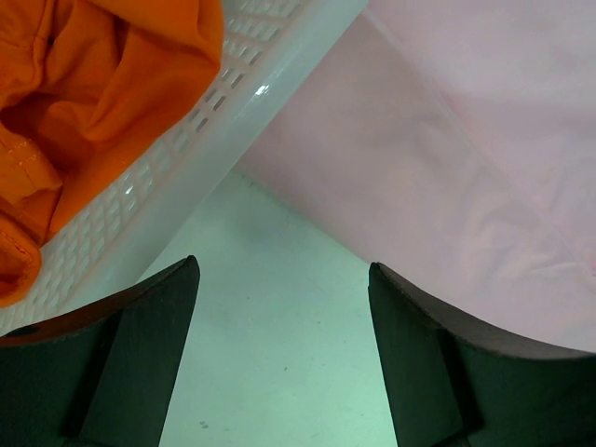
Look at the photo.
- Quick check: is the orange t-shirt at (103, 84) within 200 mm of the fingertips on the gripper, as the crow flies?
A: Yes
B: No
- A
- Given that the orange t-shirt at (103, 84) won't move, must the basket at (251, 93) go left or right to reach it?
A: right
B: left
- B
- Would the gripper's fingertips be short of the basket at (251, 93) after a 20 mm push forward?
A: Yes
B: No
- A
